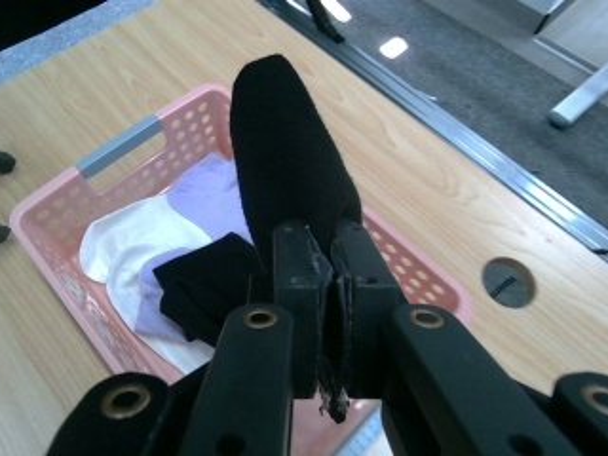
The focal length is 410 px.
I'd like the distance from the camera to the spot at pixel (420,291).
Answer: Around 1.1 feet.
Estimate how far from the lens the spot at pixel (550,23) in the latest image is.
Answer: Around 4.9 feet.
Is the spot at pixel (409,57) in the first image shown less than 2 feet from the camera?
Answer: No.
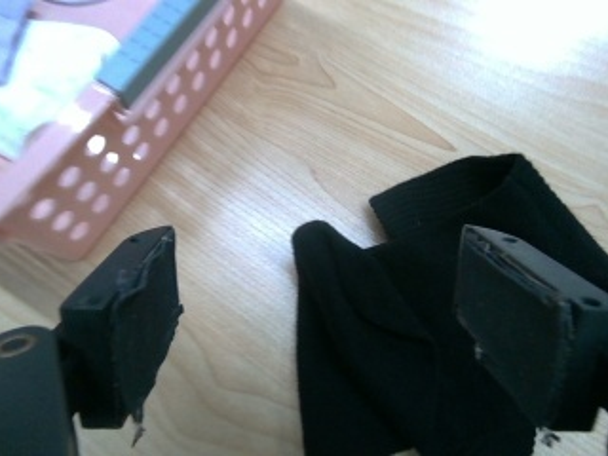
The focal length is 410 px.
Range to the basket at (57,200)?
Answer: Around 0.5 feet.
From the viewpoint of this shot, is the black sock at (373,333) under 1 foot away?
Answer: Yes.
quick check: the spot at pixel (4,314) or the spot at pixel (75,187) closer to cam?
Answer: The spot at pixel (75,187).
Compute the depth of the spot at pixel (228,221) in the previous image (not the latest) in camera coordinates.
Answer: Around 1.3 feet.
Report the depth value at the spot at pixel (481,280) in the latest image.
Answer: Around 0.3 feet.
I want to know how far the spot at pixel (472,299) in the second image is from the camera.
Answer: Around 0.3 feet.
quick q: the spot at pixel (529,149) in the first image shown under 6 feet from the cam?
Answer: Yes.
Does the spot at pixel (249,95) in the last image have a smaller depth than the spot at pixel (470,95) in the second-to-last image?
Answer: Yes.
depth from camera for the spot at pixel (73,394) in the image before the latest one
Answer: Around 1.1 feet.
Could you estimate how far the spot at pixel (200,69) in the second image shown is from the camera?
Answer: Around 0.6 feet.
